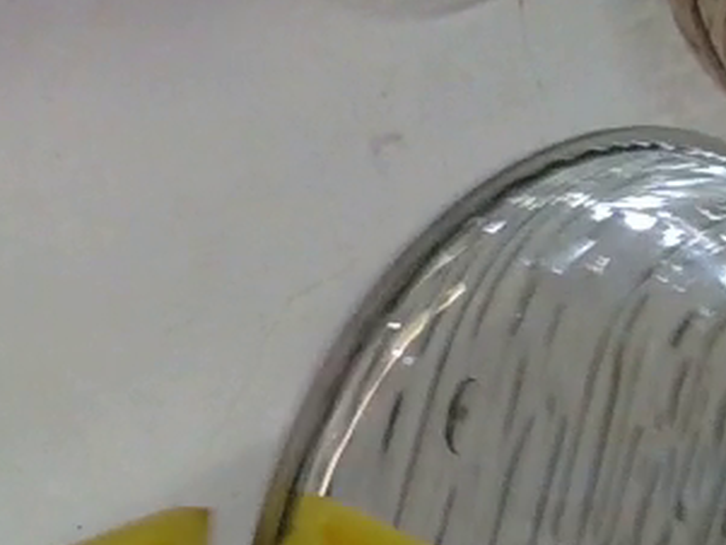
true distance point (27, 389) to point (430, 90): 12.0cm
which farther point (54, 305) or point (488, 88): Point (488, 88)
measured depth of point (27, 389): 18.3cm
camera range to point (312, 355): 22.2cm
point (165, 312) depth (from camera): 19.9cm
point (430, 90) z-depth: 23.7cm
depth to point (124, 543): 8.2cm
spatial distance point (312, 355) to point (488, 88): 8.3cm
